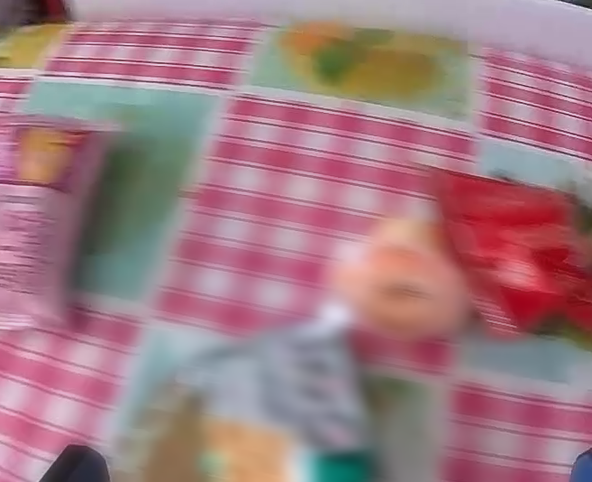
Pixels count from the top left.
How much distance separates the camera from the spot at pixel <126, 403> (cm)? 20 centimeters
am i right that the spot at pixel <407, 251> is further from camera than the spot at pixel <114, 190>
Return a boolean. False
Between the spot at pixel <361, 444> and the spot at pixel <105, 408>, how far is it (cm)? 10 centimeters
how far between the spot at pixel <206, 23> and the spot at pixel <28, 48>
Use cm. 12 centimeters
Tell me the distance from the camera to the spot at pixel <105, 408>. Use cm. 20 centimeters
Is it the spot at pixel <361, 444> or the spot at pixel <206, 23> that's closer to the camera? The spot at pixel <361, 444>
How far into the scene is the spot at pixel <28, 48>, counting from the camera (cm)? 31 centimeters
